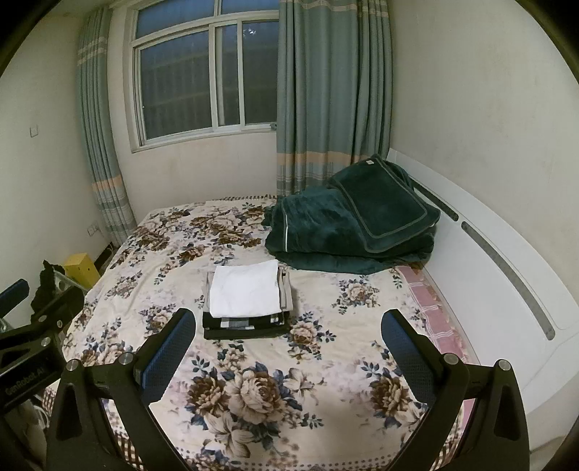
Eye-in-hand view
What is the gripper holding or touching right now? Nothing.
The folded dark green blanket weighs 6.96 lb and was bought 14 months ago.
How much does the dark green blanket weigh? The dark green blanket weighs 6.96 lb.
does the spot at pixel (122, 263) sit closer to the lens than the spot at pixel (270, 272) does no
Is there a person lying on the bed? No, nobody is there.
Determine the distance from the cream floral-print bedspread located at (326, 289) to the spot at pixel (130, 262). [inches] approx 49.2 in
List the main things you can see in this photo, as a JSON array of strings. ["window", "curtains", "floral bedspread", "dark green folded blanket", "stack of folded cloth", "yellow object", "white walls", "black gripper fingers"]
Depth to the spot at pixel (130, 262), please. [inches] The camera is 48.1 in from the spot at pixel (130, 262).
